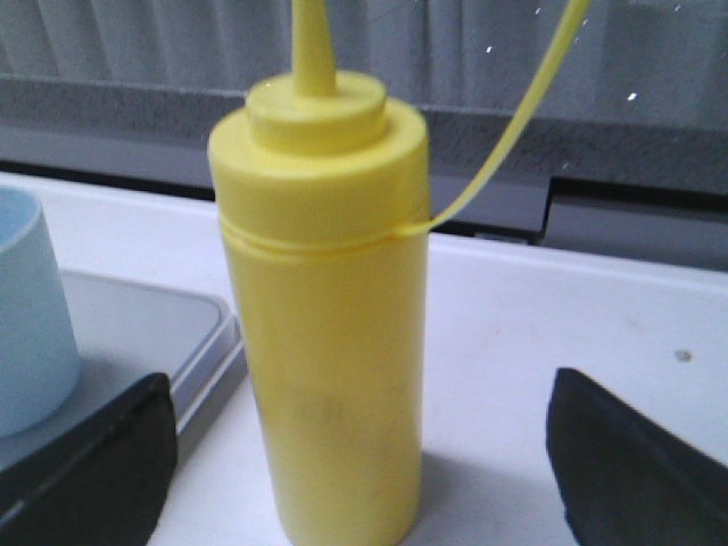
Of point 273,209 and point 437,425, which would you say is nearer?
point 273,209

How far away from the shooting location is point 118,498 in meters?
0.091

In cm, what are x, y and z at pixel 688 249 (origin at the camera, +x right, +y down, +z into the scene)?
(22.1, -0.7, 38.1)

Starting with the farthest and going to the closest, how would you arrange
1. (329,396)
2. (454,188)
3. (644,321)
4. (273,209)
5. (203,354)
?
1. (454,188)
2. (644,321)
3. (203,354)
4. (329,396)
5. (273,209)

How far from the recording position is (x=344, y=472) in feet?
0.610

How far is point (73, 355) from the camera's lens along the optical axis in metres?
0.250

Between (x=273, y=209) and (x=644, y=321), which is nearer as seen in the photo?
(x=273, y=209)

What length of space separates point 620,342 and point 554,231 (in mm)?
112

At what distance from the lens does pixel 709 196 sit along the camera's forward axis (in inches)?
14.36

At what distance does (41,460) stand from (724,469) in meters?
0.096

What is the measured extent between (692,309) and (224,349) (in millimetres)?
275

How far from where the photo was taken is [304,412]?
16.9cm

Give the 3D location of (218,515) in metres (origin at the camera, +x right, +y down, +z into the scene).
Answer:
(-0.060, 0.108, 0.239)

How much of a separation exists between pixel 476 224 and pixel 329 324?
295 mm

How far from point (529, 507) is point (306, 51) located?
20.2 centimetres

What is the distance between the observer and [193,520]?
238 mm

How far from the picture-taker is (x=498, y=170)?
1.257 ft

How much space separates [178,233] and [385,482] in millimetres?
311

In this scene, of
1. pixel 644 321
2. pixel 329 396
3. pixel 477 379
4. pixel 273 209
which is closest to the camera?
pixel 273 209

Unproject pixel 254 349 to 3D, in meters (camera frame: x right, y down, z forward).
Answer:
(-0.030, 0.026, 0.160)

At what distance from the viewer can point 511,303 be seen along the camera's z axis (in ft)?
1.163

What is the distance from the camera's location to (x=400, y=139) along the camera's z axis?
147mm

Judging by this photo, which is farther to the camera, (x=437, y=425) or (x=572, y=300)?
(x=572, y=300)
